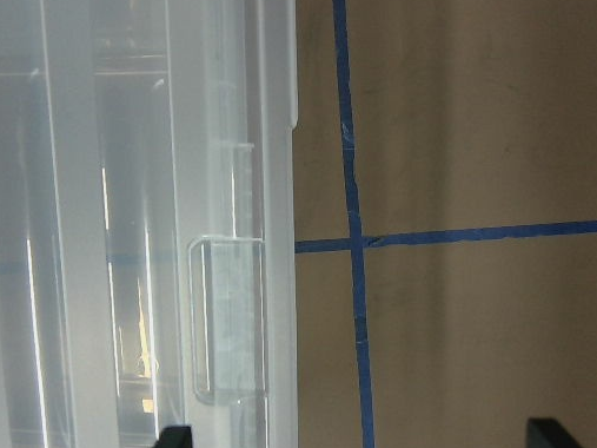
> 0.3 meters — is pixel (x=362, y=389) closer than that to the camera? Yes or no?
No
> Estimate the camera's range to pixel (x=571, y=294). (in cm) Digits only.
43.6
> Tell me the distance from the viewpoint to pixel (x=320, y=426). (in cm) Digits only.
46.6
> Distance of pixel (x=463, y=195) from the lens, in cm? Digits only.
43.5
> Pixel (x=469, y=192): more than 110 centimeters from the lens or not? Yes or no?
No
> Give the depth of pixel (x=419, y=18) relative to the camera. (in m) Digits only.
0.421
